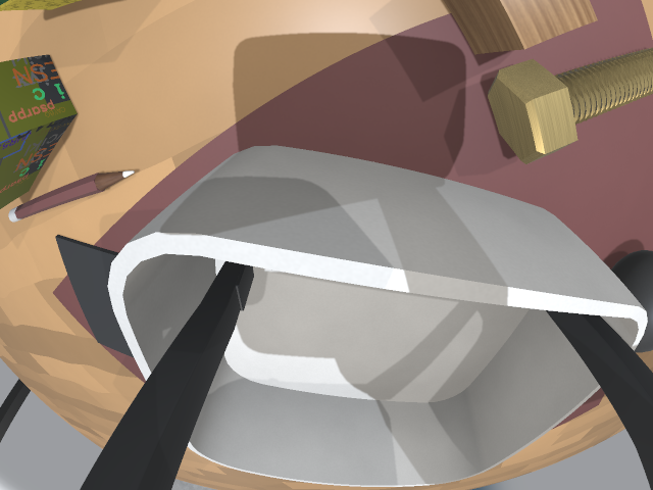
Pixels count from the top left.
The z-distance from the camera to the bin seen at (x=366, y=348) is 12.9 cm.
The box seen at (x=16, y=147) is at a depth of 5.8 cm.
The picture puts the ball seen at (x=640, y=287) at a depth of 7.2 cm.
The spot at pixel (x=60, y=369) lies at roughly 21.2 cm from the camera.
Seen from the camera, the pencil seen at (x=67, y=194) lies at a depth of 9.1 cm.
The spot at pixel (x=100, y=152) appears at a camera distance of 8.9 cm.
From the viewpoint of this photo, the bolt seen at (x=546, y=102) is 5.1 cm away.
